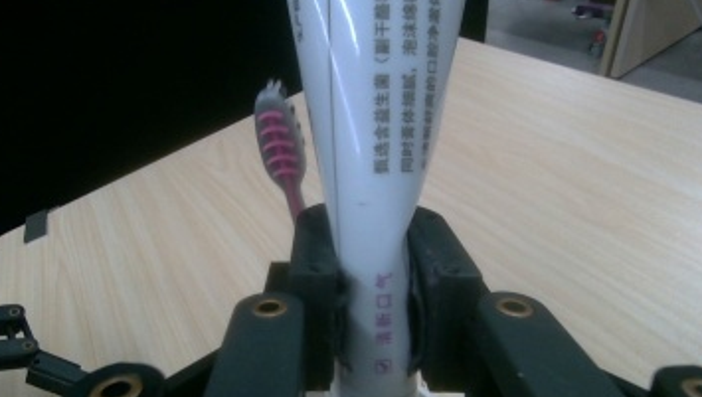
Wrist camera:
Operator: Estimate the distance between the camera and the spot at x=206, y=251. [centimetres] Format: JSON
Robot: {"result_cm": 34.2}
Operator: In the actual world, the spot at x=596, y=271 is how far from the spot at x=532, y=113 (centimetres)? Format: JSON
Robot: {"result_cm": 18.6}
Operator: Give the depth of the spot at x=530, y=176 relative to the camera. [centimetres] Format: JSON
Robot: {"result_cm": 35.2}
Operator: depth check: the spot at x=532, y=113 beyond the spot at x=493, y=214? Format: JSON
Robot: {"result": true}
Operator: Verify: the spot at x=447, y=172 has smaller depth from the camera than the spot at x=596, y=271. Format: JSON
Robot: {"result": false}
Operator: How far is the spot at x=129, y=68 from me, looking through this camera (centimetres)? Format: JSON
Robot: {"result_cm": 54.1}
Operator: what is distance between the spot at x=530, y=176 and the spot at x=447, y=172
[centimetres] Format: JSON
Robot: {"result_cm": 6.5}
